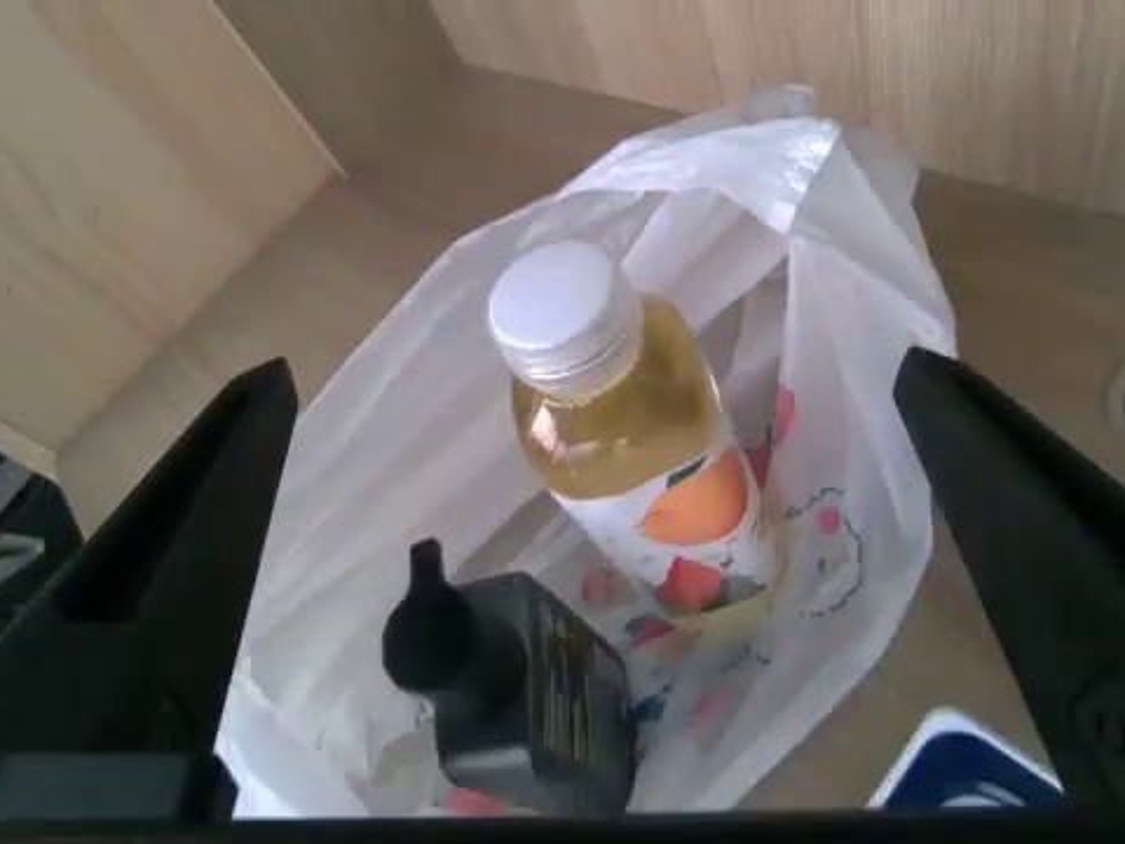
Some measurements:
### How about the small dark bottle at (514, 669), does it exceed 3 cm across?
Yes

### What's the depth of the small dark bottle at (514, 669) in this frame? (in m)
0.245 m or so.

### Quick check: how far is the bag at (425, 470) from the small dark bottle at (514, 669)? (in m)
0.132 m or so.

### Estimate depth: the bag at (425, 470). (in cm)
Looks like 35.7 cm.

